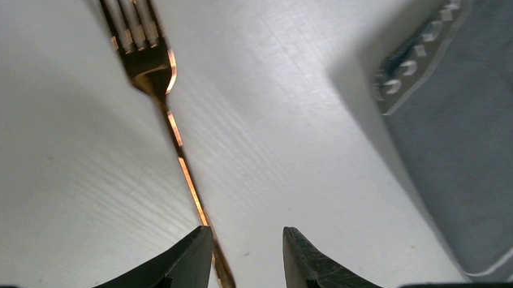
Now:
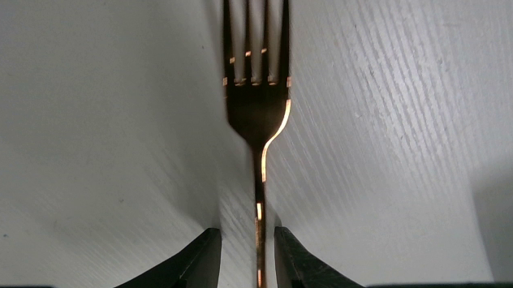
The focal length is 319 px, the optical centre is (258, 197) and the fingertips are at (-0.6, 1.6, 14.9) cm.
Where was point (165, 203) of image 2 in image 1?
[92, 154]
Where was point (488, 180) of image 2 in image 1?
[339, 66]
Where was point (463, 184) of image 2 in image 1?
[320, 70]
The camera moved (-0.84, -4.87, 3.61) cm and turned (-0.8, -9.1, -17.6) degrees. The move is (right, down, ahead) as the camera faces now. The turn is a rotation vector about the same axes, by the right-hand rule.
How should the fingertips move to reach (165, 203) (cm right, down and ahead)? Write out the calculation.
Match in image 1: (92, 154)
Lens distortion: small
Corrected for the turn = (92, 154) rotated by (0.8, 9.1, 17.6) degrees = (171, 114)
Shift in y = 114 - 203 = -89 px
Pixels from centre = 114 - 197 = -83 px
Depth = (focal length · move down - pixels from centre · move ahead) / shift = (319 · (-4.87) - (-83) · 3.61) / (-89) = (-1553.53 - (-299.63)) / (-89) = -1253.9 / (-89) = 14.1 cm
Right of the camera = (x - centre x) · depth / focal length = (165 - 258) · 14.1 / 319 = -4.1 cm
Down from the camera = (y - centre y) · depth / focal length = (203 - 197) · 14.1 / 319 = 0.3 cm
Offset = (right, down, depth) - fingertips = (-4.1, 0.3, 14.1) - (-0.6, 1.6, 14.9) = (-3.5, -1.3, -0.8) cm
Would the fingertips close on that exact spot? maybe
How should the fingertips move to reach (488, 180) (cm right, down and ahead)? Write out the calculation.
Match in image 1: (339, 66)
Lens distortion: small
Corrected for the turn = (339, 66) rotated by (0.8, 9.1, 17.6) degrees = (436, 93)
Shift in y = 93 - 180 = -87 px
Pixels from centre = 93 - 197 = -104 px
Depth = (focal length · move down - pixels from centre · move ahead) / shift = (319 · (-4.87) - (-104) · 3.61) / (-87) = (-1553.53 - (-375.44)) / (-87) = -1178.09 / (-87) = 13.5 cm
Right of the camera ≈ 9.9 cm
Down from the camera ≈ -0.7 cm
Offset = (right, down, depth) - fingertips = (9.9, -0.7, 13.5) - (-0.6, 1.6, 14.9) = (10.5, -2.3, -1.4) cm
Would the fingertips close on that exact spot? no
